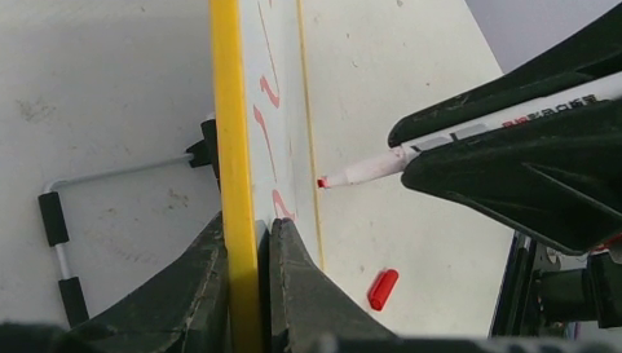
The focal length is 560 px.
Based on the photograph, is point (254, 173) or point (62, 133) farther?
point (62, 133)

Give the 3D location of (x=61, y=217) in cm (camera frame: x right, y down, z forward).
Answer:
(-12.9, 2.1, 28.1)

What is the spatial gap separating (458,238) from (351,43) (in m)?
0.237

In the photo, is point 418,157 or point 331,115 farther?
point 331,115

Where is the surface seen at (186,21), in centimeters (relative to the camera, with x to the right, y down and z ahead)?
(-8.6, -10.8, 38.2)

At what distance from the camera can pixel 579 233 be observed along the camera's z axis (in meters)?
0.208

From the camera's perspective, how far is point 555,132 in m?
0.175

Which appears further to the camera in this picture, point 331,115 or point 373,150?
point 373,150

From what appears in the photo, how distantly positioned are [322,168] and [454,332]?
0.742ft

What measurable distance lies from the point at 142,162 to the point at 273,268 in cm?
24.4

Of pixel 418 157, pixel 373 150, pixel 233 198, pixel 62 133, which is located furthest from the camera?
pixel 373 150

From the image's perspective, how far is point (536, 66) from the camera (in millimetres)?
190

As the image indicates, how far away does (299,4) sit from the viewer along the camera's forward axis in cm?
47.9

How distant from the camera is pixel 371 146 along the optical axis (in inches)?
20.48

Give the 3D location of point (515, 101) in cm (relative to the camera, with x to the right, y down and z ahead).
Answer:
(6.7, -2.5, 18.8)

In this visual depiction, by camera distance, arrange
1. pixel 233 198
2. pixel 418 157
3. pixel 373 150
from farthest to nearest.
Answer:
pixel 373 150 > pixel 418 157 > pixel 233 198

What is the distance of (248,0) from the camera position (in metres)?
0.131

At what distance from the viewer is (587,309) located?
26.06 inches

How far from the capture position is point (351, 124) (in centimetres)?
50.4

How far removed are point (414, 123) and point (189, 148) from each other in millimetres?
202

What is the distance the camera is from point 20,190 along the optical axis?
0.271 metres

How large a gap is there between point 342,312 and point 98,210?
24.8 cm

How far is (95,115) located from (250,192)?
22.9 centimetres
